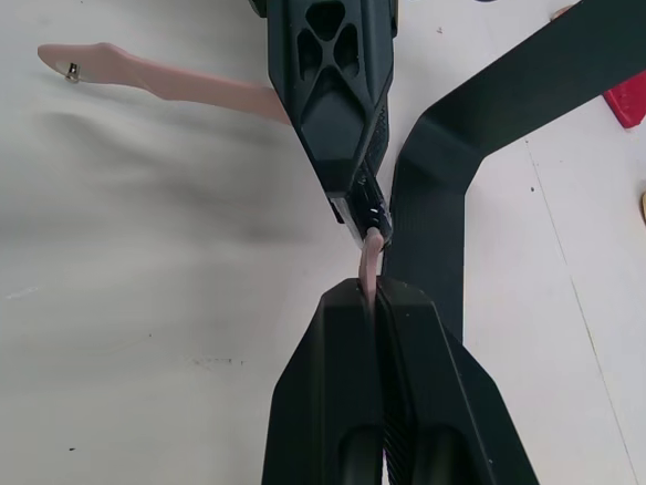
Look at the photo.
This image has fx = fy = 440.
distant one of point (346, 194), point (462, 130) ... Point (462, 130)
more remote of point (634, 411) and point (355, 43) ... Point (634, 411)
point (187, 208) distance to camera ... 16.2 cm
